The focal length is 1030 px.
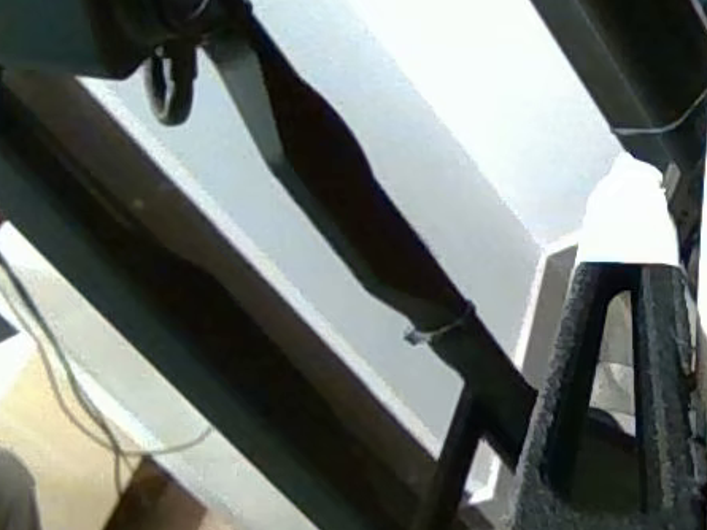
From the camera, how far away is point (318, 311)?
55.82 inches

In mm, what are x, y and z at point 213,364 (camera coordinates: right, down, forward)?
(-29, 22, 243)

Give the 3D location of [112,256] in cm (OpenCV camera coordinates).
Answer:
(-4.8, -0.2, 22.9)

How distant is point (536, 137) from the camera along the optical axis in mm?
1707

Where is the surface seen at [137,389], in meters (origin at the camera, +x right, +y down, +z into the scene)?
(-0.285, 0.170, 1.533)

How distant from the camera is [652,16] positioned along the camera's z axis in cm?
48.1

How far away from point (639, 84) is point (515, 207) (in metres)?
1.298

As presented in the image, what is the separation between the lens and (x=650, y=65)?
1.617ft

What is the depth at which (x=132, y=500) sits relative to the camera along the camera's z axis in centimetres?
214.9

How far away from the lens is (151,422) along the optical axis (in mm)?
1564

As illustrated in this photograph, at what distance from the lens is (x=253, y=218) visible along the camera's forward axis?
1385 mm

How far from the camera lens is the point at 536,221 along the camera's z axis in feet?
5.887

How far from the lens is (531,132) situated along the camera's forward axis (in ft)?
5.595
